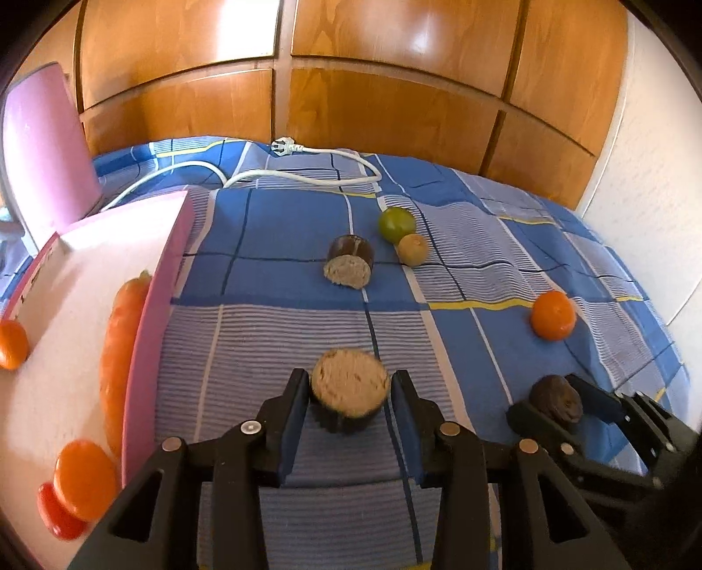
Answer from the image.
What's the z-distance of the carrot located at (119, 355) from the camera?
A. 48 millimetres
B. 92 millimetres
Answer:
B
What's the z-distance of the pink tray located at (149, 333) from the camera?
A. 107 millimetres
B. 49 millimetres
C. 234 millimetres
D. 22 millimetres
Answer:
A
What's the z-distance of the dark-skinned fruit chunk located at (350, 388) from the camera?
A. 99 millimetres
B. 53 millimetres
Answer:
A
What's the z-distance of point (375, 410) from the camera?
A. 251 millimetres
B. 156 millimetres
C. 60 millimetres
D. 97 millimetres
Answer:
D
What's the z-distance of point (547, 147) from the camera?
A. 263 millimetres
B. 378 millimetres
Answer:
B
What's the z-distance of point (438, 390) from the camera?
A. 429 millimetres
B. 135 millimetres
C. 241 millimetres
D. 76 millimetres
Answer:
B
